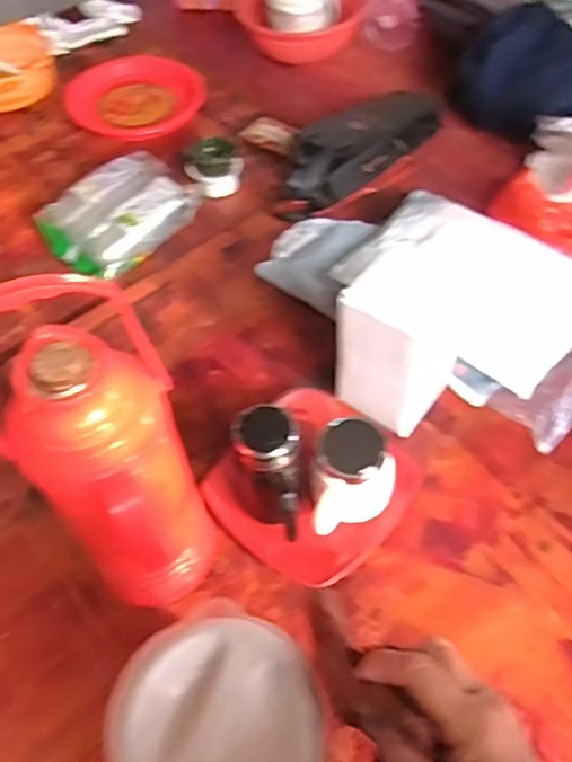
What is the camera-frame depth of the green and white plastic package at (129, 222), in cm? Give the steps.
Edges: (58, 259), (172, 170)
Physical size across the line of sight ≈ 23.7 cm
Apparent size = √((172 - 58)² + (259 - 170)²) = 145 px
Focal length ≈ 660 px
Distance from the camera = focal length × physical size / apparent size = 660 × 23.7 / 145 = 107.9 cm
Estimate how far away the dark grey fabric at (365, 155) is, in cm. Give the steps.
Edges: (285, 183), (441, 105)
Physical size across the line of sight ≈ 29.3 cm
Apparent size = √((441 - 285)² + (183 - 105)²) = 174 px
Distance from the camera = focal length × physical size / apparent size = 660 × 29.3 / 174 = 111.1 cm
